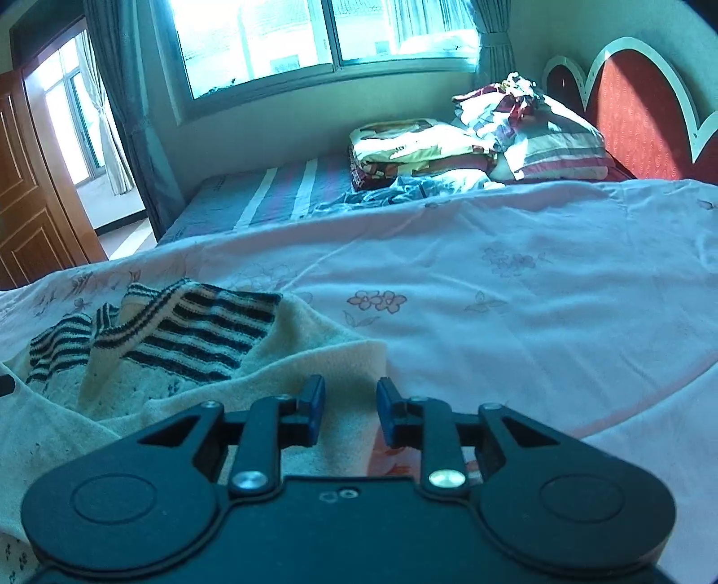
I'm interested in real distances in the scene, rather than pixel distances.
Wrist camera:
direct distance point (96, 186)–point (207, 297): 3.95 m
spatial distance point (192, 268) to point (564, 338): 0.32 m
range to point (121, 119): 1.24 m
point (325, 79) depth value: 1.37 m
